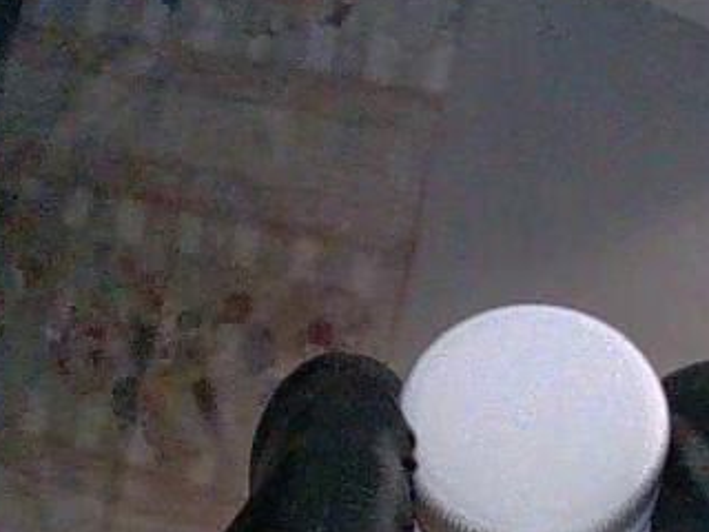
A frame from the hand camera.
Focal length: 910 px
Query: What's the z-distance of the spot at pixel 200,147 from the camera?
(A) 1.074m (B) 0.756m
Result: (B)
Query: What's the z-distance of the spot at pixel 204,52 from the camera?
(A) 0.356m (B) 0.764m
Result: (B)
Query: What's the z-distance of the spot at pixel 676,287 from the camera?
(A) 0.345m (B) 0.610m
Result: (B)
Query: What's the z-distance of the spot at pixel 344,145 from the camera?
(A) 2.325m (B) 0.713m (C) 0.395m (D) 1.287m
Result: (B)
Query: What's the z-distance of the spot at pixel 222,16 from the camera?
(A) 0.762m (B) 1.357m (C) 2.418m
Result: (A)
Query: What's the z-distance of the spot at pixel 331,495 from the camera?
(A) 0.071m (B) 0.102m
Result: (A)
